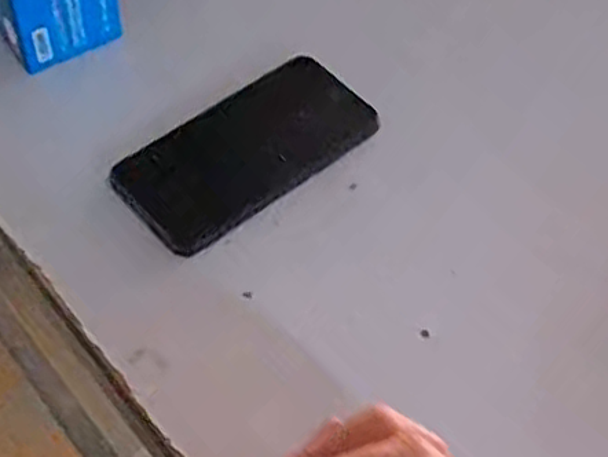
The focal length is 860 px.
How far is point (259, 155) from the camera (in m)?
0.508
